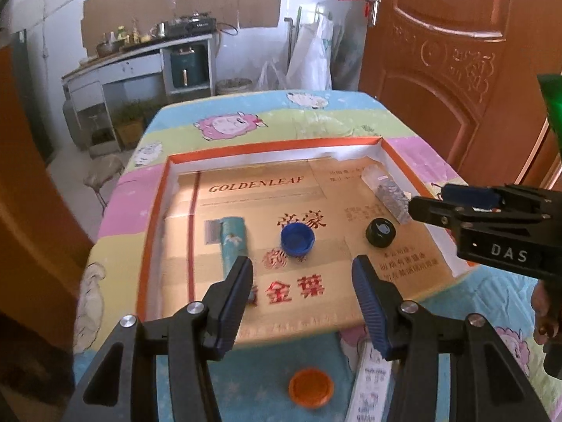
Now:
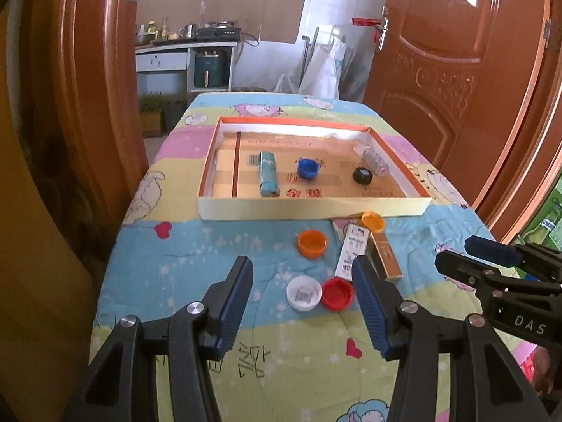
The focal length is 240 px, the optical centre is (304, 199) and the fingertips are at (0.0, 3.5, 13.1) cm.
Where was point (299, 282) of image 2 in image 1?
out of view
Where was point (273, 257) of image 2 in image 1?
[259, 410]
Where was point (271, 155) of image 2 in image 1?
[238, 221]
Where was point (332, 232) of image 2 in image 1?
[340, 357]
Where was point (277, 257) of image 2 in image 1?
[263, 409]
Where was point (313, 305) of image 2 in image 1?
out of view
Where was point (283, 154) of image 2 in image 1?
[259, 211]
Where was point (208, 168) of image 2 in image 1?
[151, 259]
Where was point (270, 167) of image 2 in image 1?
[237, 251]
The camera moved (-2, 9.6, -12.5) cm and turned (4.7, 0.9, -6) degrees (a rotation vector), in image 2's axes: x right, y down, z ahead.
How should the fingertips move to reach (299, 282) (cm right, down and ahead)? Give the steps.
Match in image 1: out of view, so can't triangulate
Depth ~ 20.2 cm
Right of the camera ~ -0.4 cm
Down from the camera ~ 7.3 cm
From the fingertips = (right, down, depth) - fingertips = (-0.4, 7.3, 20.2) - (0.0, 3.5, 13.1) = (-0.4, 3.8, 7.1) cm
Is that point where the fingertips would close? no
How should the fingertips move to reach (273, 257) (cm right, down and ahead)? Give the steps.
Match in image 1: (259, 410)
Lens distortion: too large to triangulate
Depth ~ 22.9 cm
Right of the camera ~ -3.0 cm
Down from the camera ~ 5.7 cm
From the fingertips = (right, down, depth) - fingertips = (-3.0, 5.7, 22.9) - (0.0, 3.5, 13.1) = (-3.0, 2.2, 9.8) cm
Is that point where the fingertips would close? no
